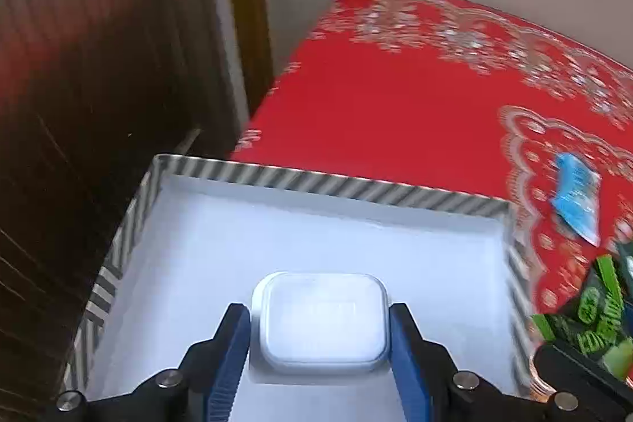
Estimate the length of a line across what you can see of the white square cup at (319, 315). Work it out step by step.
Physical size ~ 3.5 cm
Edges: (319, 272), (319, 378)
Size in pixels = 378 - 272 = 106 px
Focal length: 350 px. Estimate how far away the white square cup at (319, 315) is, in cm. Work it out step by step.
Distance from the camera = focal length * physical size / size in pixels = 350 * 3.5 / 106 = 11.6 cm
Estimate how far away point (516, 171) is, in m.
0.250
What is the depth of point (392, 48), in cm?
34.3
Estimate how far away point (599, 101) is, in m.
0.325
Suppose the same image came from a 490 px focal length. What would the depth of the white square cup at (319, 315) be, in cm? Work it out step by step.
Distance from the camera = focal length * physical size / size in pixels = 490 * 3.5 / 106 = 16.2 cm
